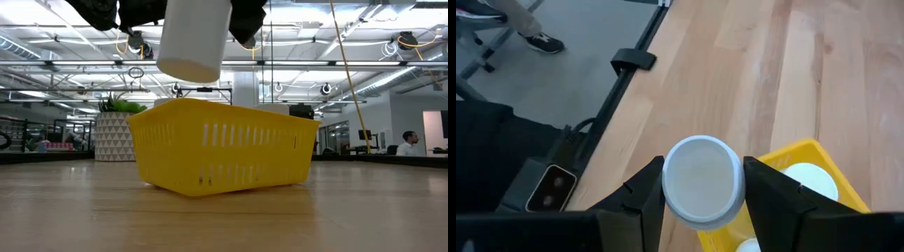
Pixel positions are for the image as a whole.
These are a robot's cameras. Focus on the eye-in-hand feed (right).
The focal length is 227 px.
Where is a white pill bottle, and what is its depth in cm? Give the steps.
Pixel: (702, 183)
Edge pixels: (703, 135), (703, 229)
Apparent size = 229 - 135 = 94 px
Real size ≈ 3.7 cm
Distance = focal length · real size / apparent size = 227 · 3.7 / 94 = 8.9 cm
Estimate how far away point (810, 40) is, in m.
0.299
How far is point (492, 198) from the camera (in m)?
0.434
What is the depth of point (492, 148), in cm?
46.3
